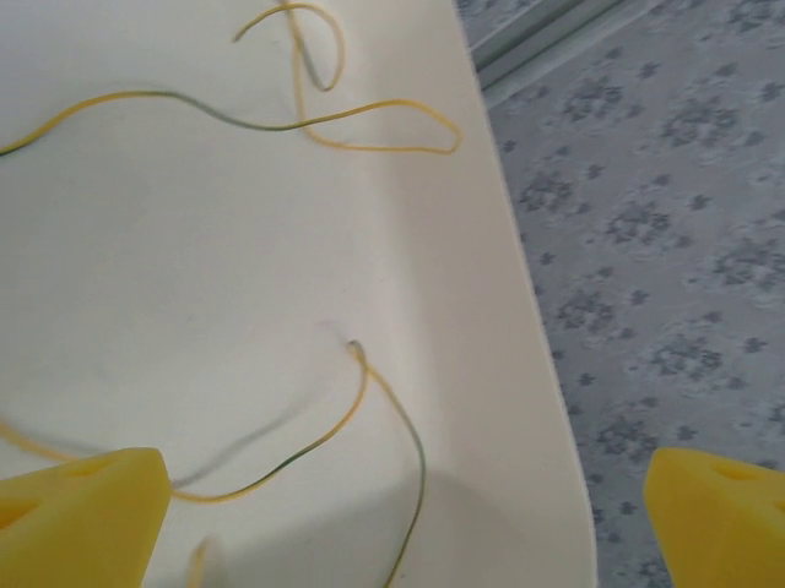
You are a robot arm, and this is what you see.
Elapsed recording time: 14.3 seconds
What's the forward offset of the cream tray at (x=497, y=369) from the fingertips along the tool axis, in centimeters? 13.3 centimeters
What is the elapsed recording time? The elapsed recording time is 14.3 seconds.
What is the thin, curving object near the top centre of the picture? It appears to be a piece of yellow and green string or thread.
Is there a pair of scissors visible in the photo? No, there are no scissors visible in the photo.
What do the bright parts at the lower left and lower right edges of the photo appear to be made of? Yellow plastic
